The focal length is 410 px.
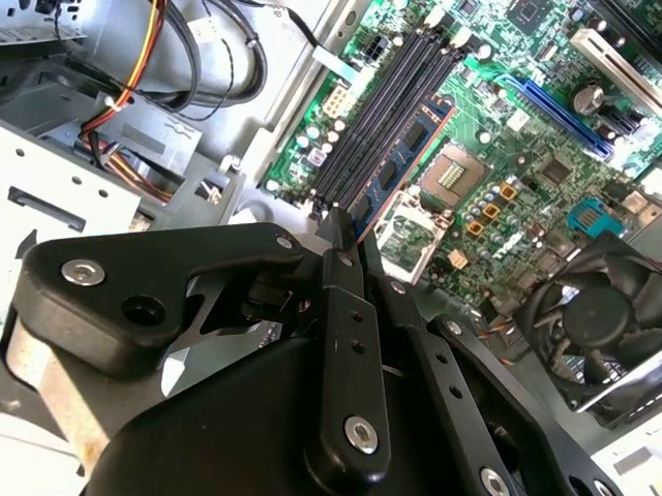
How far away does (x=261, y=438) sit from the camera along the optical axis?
62 mm

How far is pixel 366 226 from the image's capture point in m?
0.140

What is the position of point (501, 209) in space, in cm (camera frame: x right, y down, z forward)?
(13.8, -3.1, 32.8)

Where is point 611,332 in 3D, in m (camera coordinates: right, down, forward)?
(0.172, 0.052, 0.247)

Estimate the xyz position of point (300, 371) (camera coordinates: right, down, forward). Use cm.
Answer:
(-0.6, 2.4, 7.8)

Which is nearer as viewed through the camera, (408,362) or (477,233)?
(408,362)

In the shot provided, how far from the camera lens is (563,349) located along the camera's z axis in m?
0.271

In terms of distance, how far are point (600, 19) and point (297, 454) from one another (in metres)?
0.318

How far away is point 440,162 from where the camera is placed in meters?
0.305

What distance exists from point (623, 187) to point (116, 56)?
1.230 ft

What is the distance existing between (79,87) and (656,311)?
35.8 centimetres

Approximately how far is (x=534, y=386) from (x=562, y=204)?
146 millimetres

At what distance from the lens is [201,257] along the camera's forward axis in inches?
3.46

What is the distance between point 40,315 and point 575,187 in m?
0.356

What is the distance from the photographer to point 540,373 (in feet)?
0.993

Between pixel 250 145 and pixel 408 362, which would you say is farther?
pixel 250 145

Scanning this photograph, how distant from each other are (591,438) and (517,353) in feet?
0.278

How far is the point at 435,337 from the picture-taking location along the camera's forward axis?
0.099 m

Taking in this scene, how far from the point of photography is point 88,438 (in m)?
0.060

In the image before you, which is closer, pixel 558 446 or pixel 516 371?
pixel 558 446

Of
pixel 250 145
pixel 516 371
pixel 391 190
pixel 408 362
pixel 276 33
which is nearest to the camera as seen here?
pixel 408 362

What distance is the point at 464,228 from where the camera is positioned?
13.21 inches

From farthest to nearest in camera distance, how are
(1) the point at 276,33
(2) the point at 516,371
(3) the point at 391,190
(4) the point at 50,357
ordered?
(2) the point at 516,371 > (1) the point at 276,33 > (3) the point at 391,190 > (4) the point at 50,357
